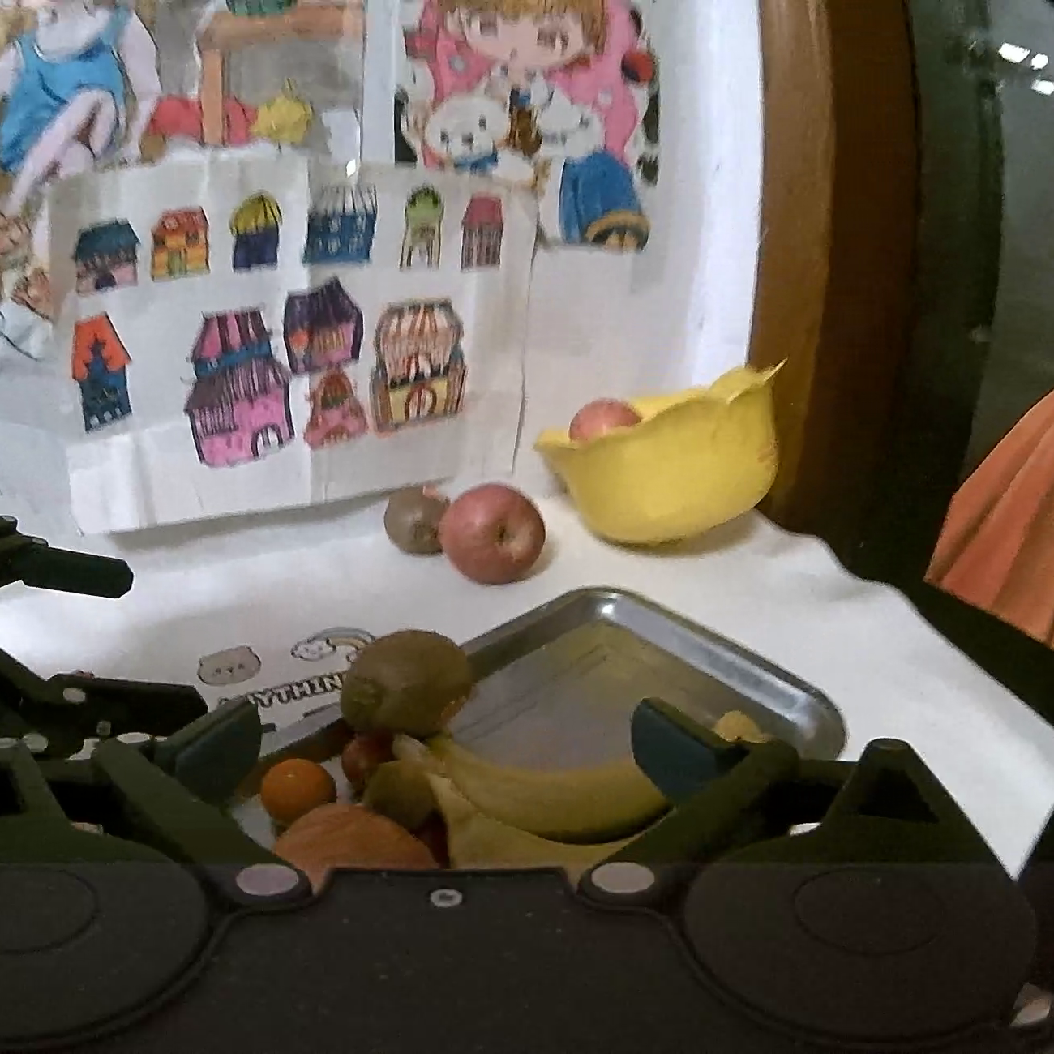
width (the kiwi at (x=409, y=679))	5.9 centimetres
estimated width of the red apple at (x=490, y=532)	7.0 centimetres
the red apple at (x=490, y=532) z distance from camera	40.5 centimetres
